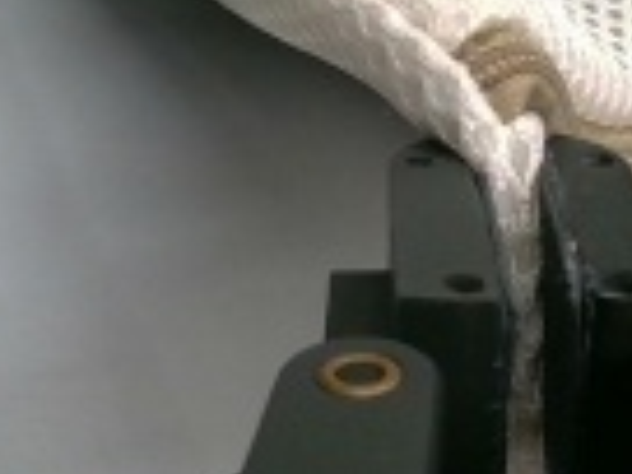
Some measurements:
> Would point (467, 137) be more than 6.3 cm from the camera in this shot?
yes
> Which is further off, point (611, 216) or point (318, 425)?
point (611, 216)
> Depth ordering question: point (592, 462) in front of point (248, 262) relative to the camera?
yes
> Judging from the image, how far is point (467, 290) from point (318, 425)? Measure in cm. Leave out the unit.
2.2
